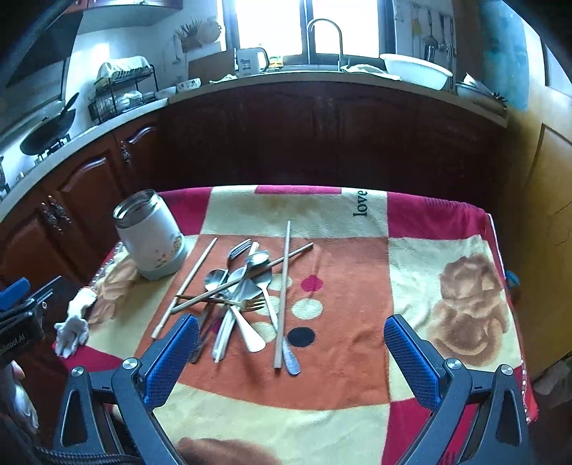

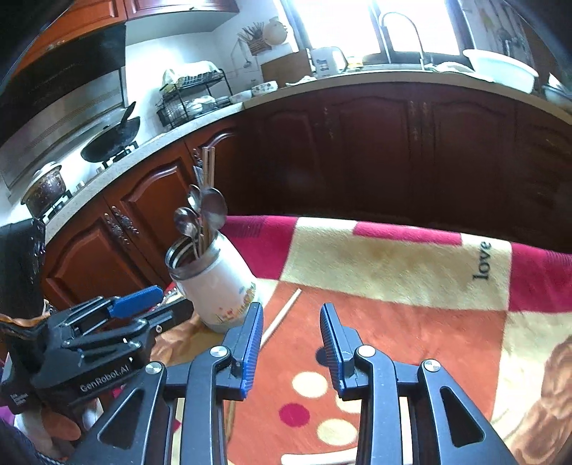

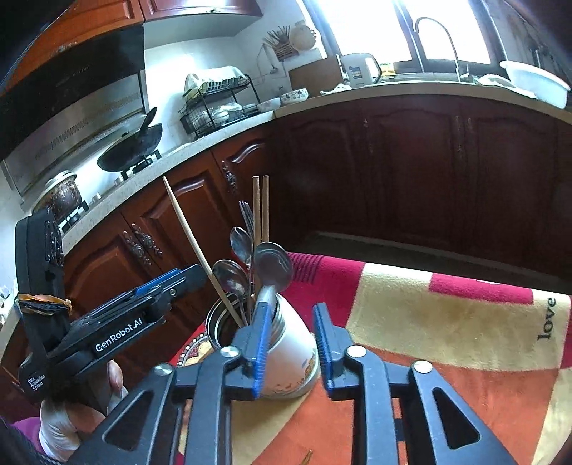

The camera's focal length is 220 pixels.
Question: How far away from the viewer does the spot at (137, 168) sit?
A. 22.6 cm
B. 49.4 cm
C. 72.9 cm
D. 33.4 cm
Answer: C. 72.9 cm

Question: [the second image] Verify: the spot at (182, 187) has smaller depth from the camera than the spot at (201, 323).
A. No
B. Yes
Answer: A. No

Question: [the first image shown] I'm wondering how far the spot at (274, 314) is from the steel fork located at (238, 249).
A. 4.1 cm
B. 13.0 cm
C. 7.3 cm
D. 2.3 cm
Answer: B. 13.0 cm

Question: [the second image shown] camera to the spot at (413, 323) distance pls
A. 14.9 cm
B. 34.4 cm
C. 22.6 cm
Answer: C. 22.6 cm

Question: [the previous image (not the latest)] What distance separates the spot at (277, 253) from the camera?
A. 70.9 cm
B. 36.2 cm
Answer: B. 36.2 cm

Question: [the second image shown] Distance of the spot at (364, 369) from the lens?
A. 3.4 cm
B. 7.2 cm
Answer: B. 7.2 cm

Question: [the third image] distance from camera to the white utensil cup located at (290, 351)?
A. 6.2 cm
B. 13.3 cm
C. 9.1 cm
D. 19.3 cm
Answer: D. 19.3 cm

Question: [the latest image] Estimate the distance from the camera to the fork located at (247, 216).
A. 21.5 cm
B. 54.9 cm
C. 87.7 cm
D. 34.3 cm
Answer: A. 21.5 cm

